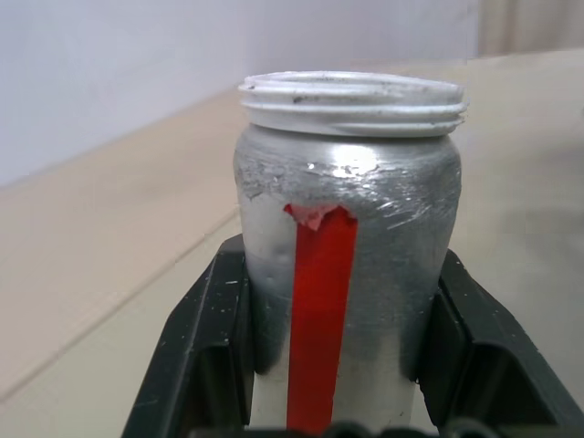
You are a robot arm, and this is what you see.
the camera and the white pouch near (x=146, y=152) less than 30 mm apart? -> I can't tell, because I don't see any white pouch.
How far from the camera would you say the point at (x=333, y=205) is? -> About 57 mm from the camera.
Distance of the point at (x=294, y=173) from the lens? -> Maybe 59 mm.
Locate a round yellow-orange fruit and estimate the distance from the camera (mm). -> This photo doesn't show any round yellow-orange fruit.
